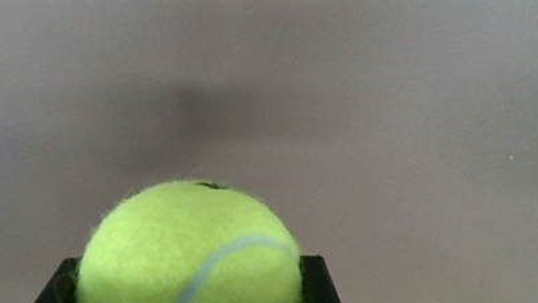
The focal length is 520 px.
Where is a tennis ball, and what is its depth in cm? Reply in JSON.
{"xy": [190, 295], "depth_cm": 12.1}
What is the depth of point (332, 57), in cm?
30.0
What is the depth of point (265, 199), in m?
0.337
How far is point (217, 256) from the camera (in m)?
0.126
